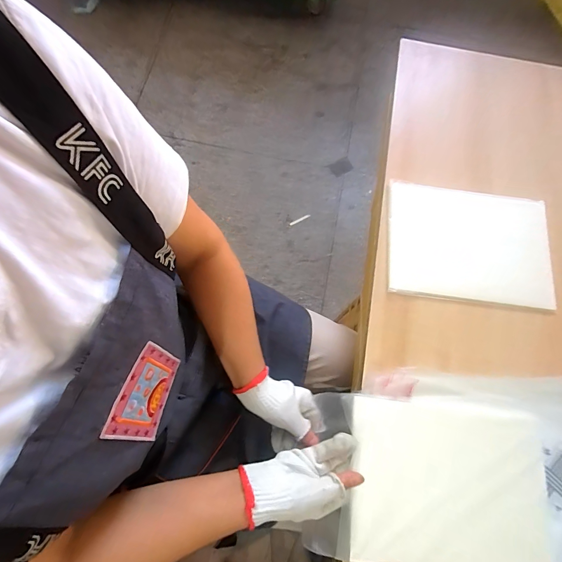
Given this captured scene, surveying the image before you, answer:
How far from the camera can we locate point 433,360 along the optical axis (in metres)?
0.465

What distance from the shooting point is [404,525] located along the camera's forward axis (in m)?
0.383

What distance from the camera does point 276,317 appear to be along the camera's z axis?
1.757 ft

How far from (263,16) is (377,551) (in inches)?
85.07

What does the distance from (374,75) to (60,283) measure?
1944 mm

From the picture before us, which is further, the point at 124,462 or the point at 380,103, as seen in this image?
the point at 380,103

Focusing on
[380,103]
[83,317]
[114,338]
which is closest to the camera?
[83,317]

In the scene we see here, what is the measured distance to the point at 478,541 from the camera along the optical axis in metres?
0.384

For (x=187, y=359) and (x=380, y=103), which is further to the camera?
(x=380, y=103)

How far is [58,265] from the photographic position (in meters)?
0.195

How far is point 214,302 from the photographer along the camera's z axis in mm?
407

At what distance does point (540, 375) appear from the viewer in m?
0.466

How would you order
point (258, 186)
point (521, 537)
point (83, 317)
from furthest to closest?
point (258, 186) > point (521, 537) > point (83, 317)

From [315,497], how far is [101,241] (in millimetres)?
333

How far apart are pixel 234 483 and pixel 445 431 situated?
287 millimetres

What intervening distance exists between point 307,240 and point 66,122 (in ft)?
4.206

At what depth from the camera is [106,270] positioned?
0.228 metres

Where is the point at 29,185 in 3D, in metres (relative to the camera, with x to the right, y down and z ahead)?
(-0.134, -0.051, 0.172)

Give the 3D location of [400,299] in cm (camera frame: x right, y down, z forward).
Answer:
(18.3, 2.9, 50.3)

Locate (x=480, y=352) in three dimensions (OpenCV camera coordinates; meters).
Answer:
(0.289, 0.104, 0.474)

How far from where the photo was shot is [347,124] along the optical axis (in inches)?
63.29

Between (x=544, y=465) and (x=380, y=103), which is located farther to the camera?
(x=380, y=103)

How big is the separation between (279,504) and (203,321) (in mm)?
225
